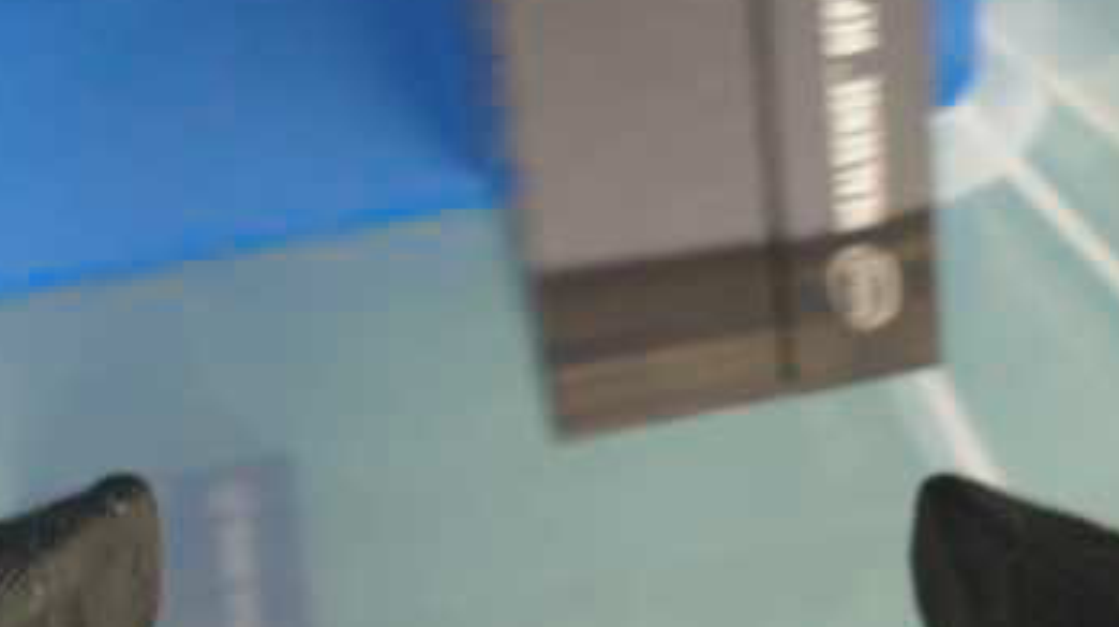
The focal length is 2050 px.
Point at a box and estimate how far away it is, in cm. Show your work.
Pixel: (702, 17)
Endpoints: (497, 64), (931, 58)
Span in the image = √((931 − 497)² + (64 − 58)²) = 434 px
Real span ≈ 5.3 cm
Depth = focal length × real span ÷ span in the image = 2050 × 5.3 ÷ 434 = 25.0 cm
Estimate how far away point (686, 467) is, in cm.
28.1
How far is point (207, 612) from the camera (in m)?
0.271
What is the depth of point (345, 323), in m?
0.332
